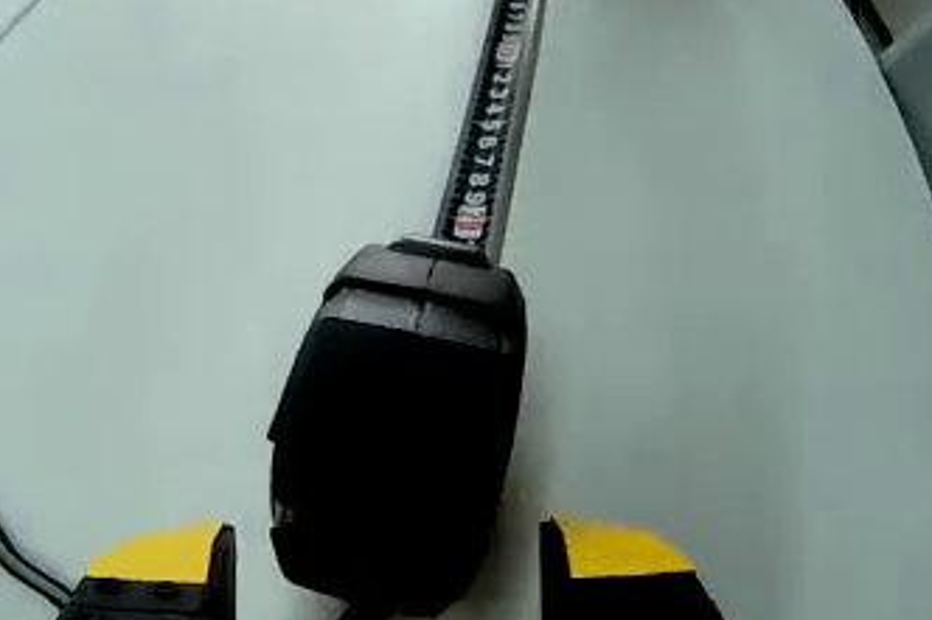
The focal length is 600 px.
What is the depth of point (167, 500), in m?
0.162
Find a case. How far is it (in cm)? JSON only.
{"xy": [400, 413], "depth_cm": 10.0}
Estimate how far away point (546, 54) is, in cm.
28.3
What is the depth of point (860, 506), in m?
0.155
